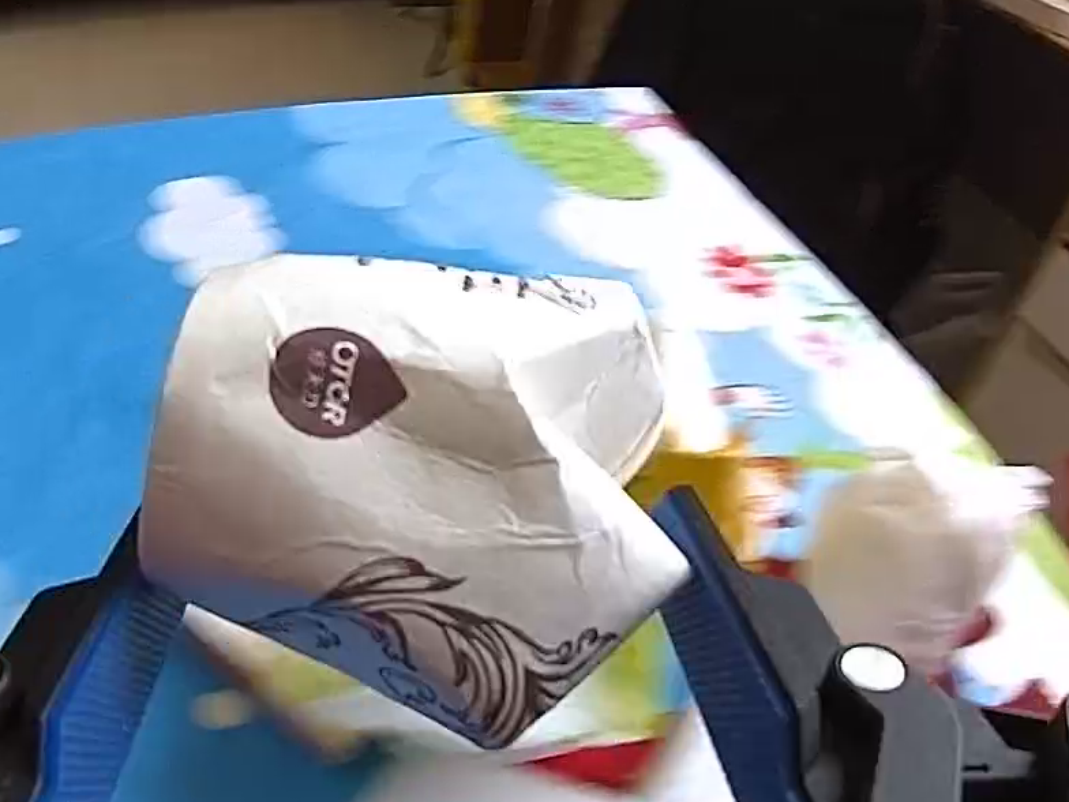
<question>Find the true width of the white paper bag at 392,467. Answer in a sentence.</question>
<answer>It measures about 5.8 cm.</answer>
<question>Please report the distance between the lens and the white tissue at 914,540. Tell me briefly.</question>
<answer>Roughly 22.3 cm from the viewpoint.</answer>
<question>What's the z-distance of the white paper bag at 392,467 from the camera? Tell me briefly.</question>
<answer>Approximately 9.0 cm.</answer>
